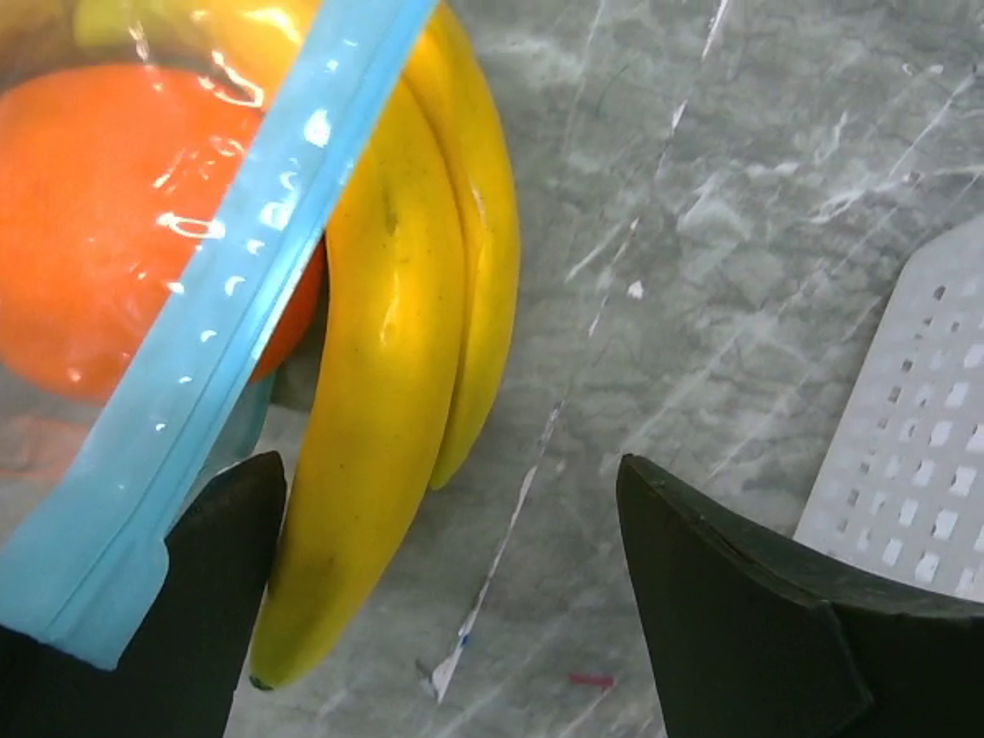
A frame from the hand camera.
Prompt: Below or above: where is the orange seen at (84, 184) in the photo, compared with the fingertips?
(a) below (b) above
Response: b

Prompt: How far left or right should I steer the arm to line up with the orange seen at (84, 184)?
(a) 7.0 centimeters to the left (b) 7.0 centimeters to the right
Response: a

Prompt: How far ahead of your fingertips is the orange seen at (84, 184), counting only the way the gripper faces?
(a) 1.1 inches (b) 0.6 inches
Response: a

